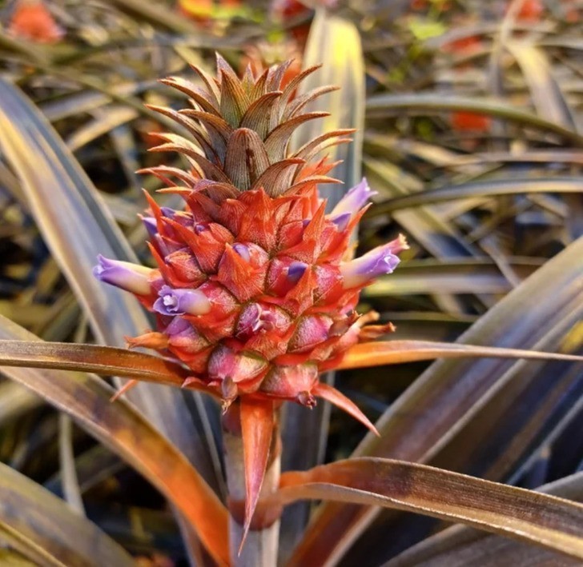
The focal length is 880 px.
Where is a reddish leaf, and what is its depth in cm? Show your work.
Location: (255, 451)
Opposite edges: (239, 552), (259, 401)
Apparent size = √((259 - 239)² + (552 - 401)²) = 152 px
Actual size ≈ 3.8 cm
Distance = focal length · actual size / apparent size = 880 · 3.8 / 152 = 22.0 cm
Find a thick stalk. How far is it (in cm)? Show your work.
Location: (263, 516)
Opposite edges: (234, 404), (258, 565)
Apparent size = √((258 - 234)² + (565 - 404)²) = 163 px
Actual size ≈ 4.7 cm
Distance = focal length · actual size / apparent size = 880 · 4.7 / 163 = 25.4 cm
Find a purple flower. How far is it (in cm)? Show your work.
Location: (372, 264)
Opposite edges: (342, 284), (406, 243)
Apparent size = √((406 - 342)² + (284 - 243)²) = 76 px
Actual size ≈ 2.0 cm
Distance = focal length · actual size / apparent size = 880 · 2.0 / 76 = 23.2 cm
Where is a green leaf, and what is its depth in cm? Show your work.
Location: (343, 113)
Opposite edges: (283, 557), (339, 17)
Apparent size = √((339 - 283)² + (557 - 17)²) = 543 px
Actual size ≈ 21.5 cm
Distance = focal length · actual size / apparent size = 880 · 21.5 / 543 = 34.8 cm
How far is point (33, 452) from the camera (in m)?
0.367
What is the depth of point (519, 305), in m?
0.280
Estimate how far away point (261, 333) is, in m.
0.218
